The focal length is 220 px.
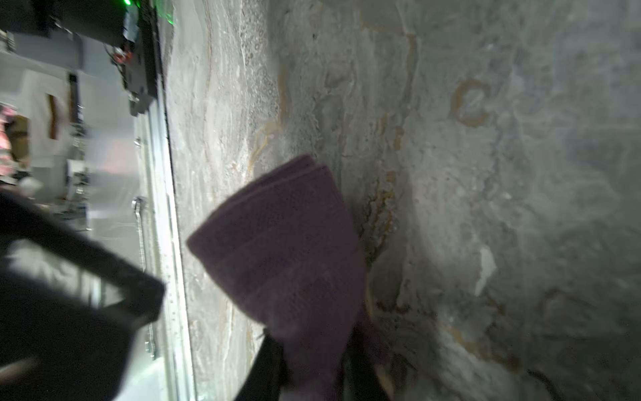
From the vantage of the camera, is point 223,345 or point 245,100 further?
point 223,345

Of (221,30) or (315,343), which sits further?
(221,30)

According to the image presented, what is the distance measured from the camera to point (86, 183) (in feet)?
1.97

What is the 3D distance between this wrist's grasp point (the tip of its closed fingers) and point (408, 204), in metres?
0.06

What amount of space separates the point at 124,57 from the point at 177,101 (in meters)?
0.14

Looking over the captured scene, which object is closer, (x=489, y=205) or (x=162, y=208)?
(x=489, y=205)

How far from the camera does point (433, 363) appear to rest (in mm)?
80

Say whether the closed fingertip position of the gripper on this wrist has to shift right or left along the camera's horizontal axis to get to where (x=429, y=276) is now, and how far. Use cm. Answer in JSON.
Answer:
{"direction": "right", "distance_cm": 4.4}

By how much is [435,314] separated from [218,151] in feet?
0.53

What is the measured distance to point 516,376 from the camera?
2.61 inches

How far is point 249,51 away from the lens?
143mm

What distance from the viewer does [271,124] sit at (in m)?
0.13

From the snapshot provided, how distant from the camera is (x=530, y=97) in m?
0.06

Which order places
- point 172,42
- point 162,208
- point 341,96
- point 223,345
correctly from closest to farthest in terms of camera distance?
point 341,96 → point 223,345 → point 172,42 → point 162,208

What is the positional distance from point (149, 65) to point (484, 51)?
0.30 metres

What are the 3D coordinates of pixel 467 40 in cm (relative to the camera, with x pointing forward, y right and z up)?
(7.2, 5.1, 4.6)

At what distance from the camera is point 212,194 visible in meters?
0.18

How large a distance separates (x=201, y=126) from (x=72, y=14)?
194mm

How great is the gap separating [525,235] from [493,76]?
45 mm

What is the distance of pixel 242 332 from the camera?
0.16m

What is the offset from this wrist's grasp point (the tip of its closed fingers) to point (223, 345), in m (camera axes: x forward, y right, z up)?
(0.080, -0.065, -0.059)

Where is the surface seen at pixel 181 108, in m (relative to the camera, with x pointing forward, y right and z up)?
(0.212, -0.121, 0.077)

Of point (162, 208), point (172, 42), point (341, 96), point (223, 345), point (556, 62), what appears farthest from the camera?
point (162, 208)

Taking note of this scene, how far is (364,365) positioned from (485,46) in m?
0.10

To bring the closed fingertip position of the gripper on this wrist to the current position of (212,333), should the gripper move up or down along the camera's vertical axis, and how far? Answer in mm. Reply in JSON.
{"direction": "down", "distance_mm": 56}

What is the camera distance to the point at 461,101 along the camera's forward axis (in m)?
0.07

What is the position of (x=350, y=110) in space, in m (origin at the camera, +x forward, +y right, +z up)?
(0.099, 0.018, 0.035)
